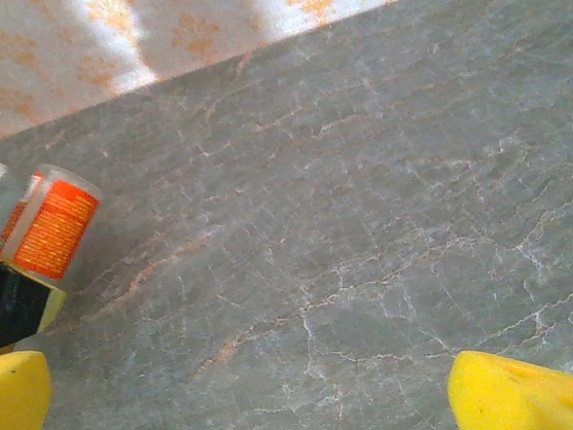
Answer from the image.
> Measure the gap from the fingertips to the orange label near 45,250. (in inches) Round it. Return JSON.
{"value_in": 11}
